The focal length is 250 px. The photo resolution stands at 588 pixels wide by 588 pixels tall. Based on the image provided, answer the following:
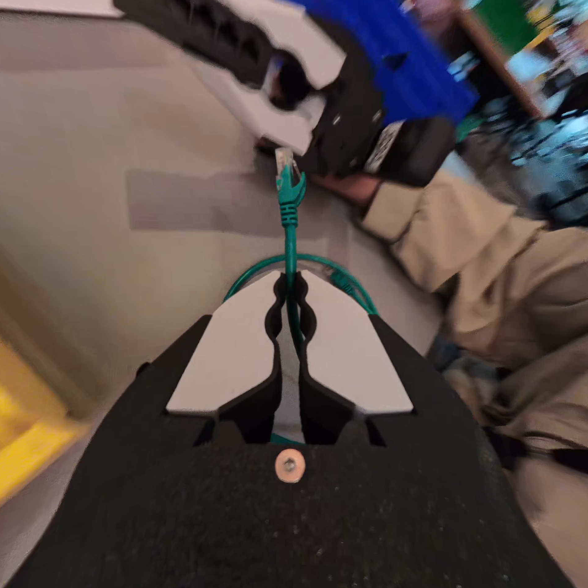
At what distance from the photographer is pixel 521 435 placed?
0.893ft

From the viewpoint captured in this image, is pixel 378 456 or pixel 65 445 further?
pixel 65 445

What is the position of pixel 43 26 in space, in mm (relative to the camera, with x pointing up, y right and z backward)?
(252, -235, -232)

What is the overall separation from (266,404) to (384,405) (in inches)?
1.26

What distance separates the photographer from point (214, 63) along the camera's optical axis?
0.153 m

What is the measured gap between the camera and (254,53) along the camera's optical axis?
0.157 metres

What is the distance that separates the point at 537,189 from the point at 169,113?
420.4cm

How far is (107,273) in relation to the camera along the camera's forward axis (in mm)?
190

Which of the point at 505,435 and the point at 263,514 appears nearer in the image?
the point at 263,514

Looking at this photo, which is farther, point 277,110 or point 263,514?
point 277,110

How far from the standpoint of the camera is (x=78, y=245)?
18.7cm

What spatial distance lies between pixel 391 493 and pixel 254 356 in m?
0.047

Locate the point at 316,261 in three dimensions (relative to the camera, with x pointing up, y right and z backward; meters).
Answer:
(0.037, 0.026, -0.281)

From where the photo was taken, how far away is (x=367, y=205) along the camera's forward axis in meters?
0.310

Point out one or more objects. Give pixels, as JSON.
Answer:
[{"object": "green cord", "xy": [291, 244]}]

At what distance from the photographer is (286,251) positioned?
130 millimetres

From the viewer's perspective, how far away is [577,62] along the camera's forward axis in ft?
5.370

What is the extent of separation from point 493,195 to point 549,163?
7.556 ft
